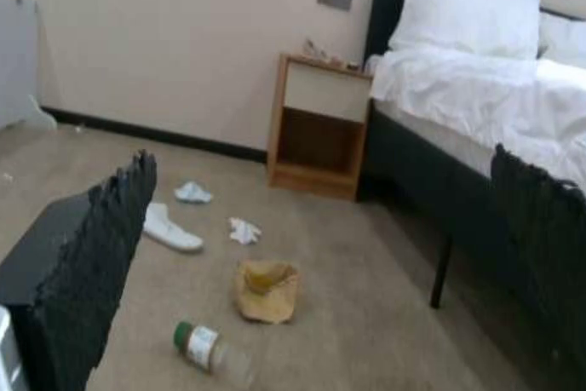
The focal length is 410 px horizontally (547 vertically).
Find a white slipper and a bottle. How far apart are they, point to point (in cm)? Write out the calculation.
White slipper: pixel (160, 227), depth ~ 122.0 cm
Bottle: pixel (203, 347), depth ~ 79.7 cm
Offset in the image plane ~ 25.2 cm
Depth offset = 122.0 - 79.7 = 42.3 cm
Total distance = sqrt(offset in the image plane**2 + depth offset**2) = sqrt(25.2**2 + 42.3**2) = 49.2 cm
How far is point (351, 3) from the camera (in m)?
2.078
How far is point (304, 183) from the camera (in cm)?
188.4
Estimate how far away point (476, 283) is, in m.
1.407
